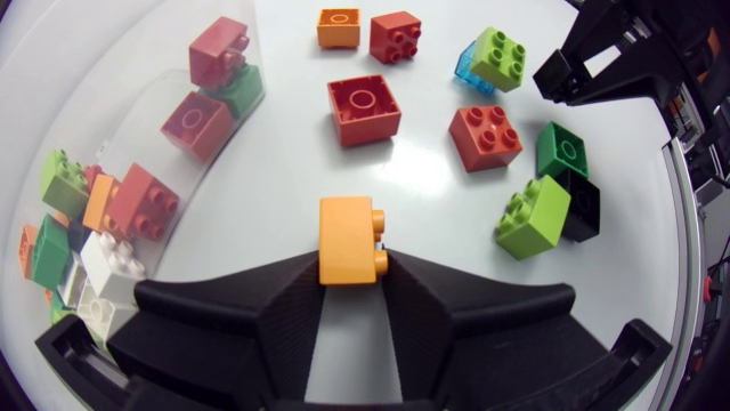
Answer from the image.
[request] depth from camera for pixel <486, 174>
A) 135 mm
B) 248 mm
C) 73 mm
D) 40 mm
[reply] A
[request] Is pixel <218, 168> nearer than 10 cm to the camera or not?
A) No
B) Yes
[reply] A
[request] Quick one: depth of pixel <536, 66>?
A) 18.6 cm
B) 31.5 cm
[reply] A
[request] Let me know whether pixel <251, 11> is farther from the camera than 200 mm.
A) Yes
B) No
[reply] B
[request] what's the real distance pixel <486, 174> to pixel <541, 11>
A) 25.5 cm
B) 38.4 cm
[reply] B
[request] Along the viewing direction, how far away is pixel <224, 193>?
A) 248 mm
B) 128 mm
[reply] B
